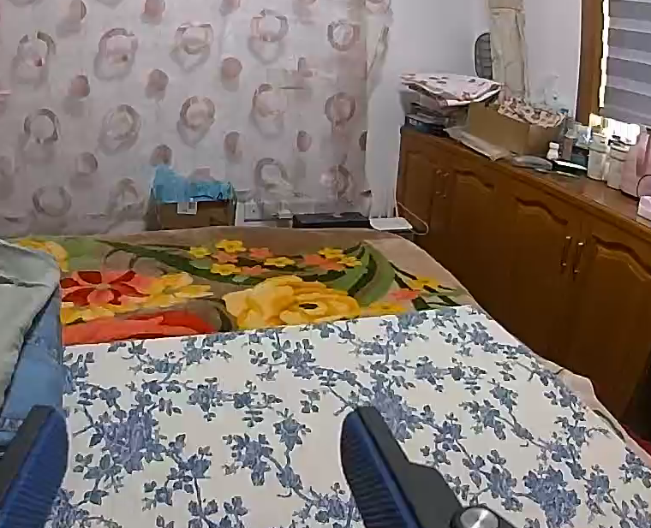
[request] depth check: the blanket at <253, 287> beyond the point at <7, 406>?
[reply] yes
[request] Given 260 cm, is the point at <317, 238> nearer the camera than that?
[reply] yes
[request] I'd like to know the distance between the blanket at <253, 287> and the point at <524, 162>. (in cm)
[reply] ~112.9 cm
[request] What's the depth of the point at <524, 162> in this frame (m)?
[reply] Roughly 1.800 m.
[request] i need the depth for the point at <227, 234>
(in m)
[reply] About 1.583 m.
